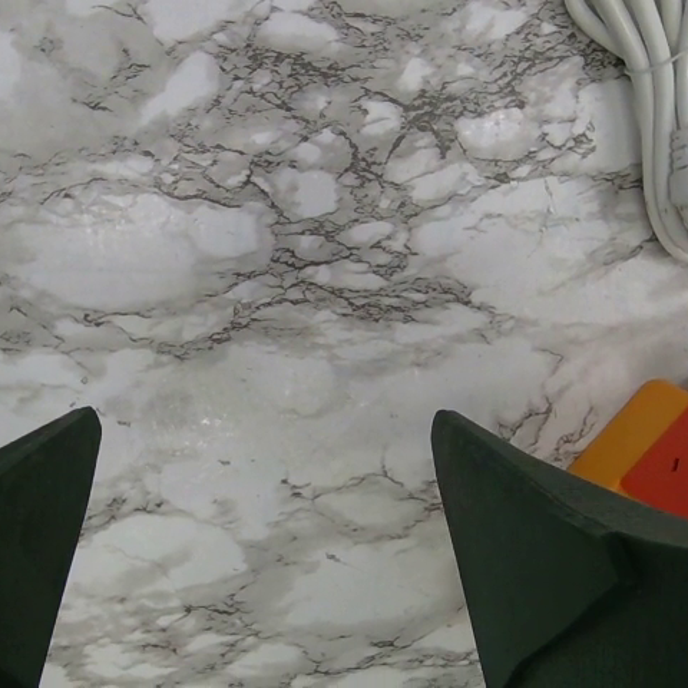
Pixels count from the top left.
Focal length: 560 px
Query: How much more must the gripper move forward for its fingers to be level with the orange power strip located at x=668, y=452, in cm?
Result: Roughly 5.2 cm ahead of the tips.
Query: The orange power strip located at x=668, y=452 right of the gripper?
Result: yes
